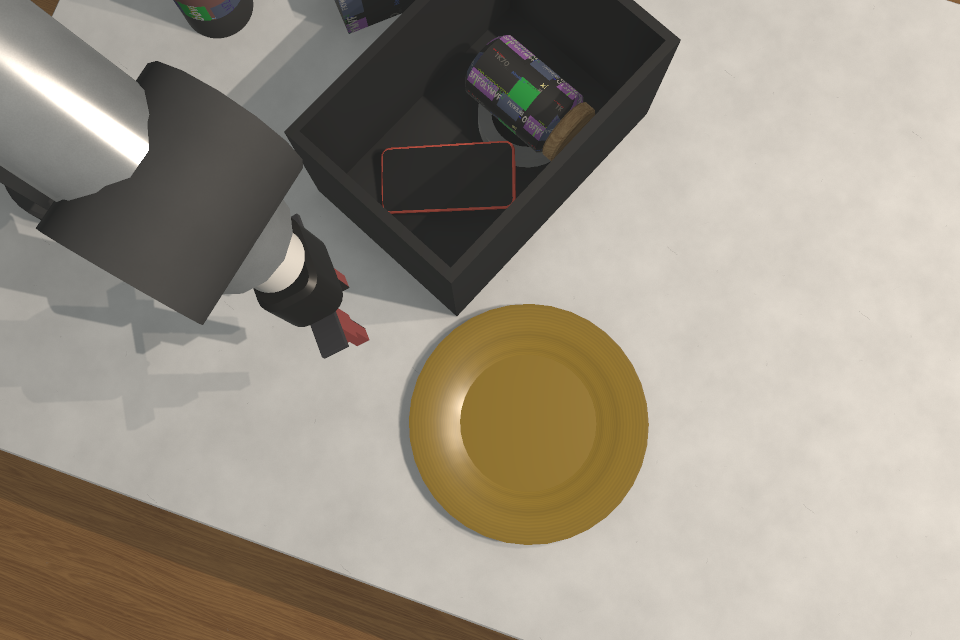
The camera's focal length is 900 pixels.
**Question:** Which one's nearer, the plate at [528, 424] or point [471, 265]?
**Answer:** Point [471, 265] is closest.

**Question:** Which one's nearer, point [336, 183] or the phone at [448, 177]?
**Answer:** Point [336, 183] is closest.

**Question:** Which one's nearer, the jar at [527, 96] or point [371, 609]?
**Answer:** The jar at [527, 96] is closest.

**Question:** Which one's nearer, point [875, 137] or point [112, 103]?
**Answer:** Point [112, 103] is closest.

**Question:** Which one's nearer, point [478, 146] or point [431, 612]?
**Answer:** Point [478, 146] is closest.

**Question:** Measure the phone at [448, 177] to the plate at [528, 424], straight line.
**Answer:** Approximately 26.5 centimetres.

